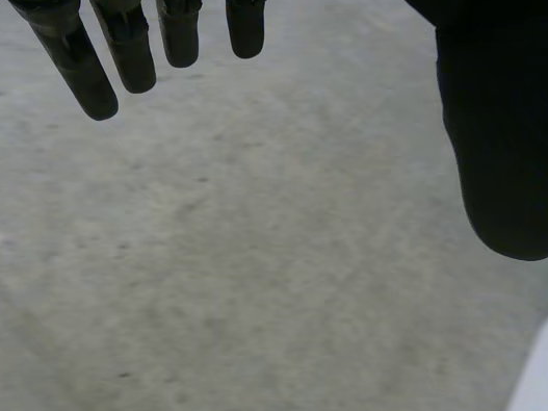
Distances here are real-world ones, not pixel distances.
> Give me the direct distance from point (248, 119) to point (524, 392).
~65.9 cm
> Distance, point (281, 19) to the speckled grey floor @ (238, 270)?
~73.0 cm
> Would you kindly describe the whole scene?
The view looks towards a mottled grey surface with a few small dark specks. Black robotic fingers reach in from the top left, and a larger, rounded black part hangs down on the right. A bit of something pale shows in the bottom right corner.
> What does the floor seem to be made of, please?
The floor seems to be made of concrete.
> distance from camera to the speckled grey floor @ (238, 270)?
~63.4 cm
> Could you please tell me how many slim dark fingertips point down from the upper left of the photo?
There are four slim dark fingertips.
